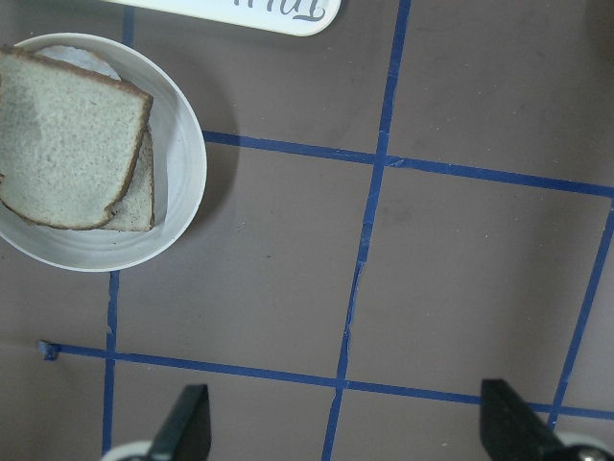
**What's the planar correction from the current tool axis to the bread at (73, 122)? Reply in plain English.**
207 mm left and 123 mm up should do it.

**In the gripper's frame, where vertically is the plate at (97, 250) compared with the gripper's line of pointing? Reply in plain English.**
Go 9 mm up.

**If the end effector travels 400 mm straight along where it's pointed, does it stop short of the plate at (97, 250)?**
no

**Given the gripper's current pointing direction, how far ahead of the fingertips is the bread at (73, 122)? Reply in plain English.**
About 221 mm along the axis.

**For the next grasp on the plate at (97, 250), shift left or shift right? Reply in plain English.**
Pretty sure it's left.

